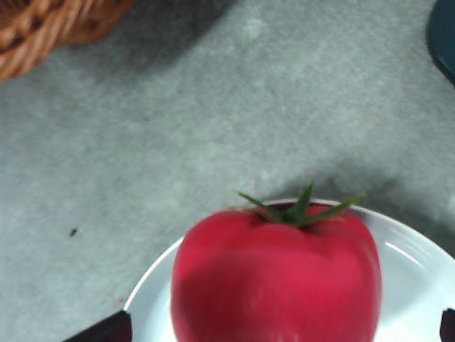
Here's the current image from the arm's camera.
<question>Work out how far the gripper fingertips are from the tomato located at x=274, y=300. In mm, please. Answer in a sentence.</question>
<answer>The gap from the gripper tips to the tomato located at x=274, y=300 is around 8 mm.</answer>
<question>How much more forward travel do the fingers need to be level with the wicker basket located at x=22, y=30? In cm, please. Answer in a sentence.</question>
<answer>In the pointing direction, the distance still to close between the jaws and the wicker basket located at x=22, y=30 is 5.0 cm.</answer>
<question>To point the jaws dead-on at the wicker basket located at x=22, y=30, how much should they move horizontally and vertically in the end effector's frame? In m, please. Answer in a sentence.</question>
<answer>The sideways and vertical offset from the gripper's axis to the wicker basket located at x=22, y=30 is 0.088 m left and 0.081 m up.</answer>
